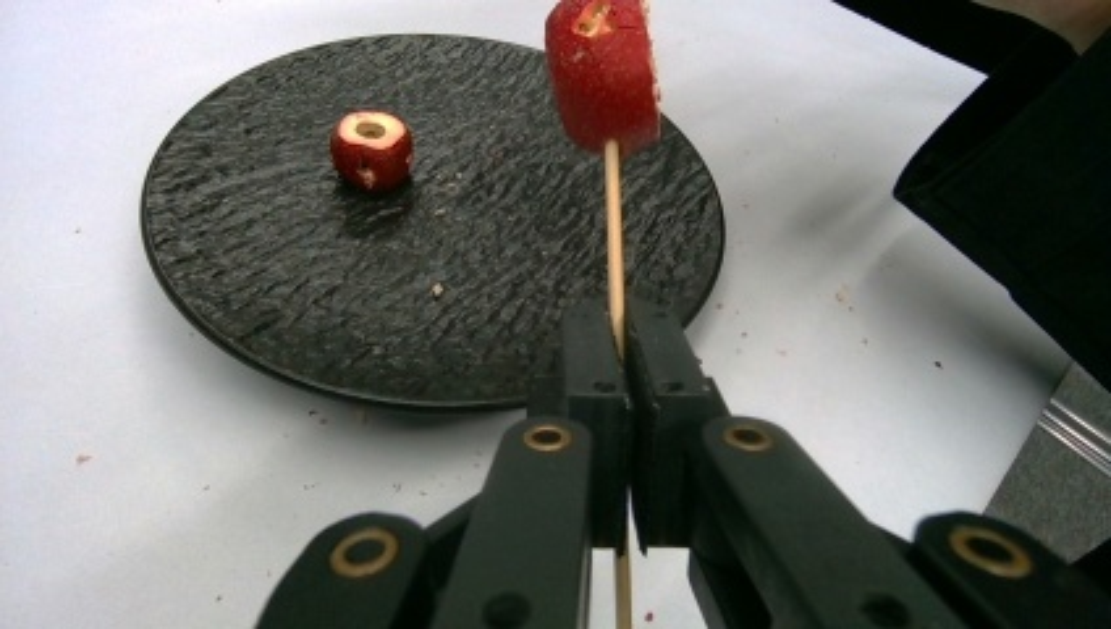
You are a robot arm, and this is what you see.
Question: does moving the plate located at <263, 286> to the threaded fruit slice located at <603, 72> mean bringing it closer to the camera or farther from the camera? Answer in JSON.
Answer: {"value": "closer"}

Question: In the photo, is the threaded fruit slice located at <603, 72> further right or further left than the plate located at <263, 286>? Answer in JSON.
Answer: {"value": "right"}

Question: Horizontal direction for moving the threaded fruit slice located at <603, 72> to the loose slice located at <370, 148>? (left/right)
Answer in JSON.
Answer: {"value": "left"}

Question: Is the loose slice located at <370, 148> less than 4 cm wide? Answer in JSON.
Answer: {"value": true}

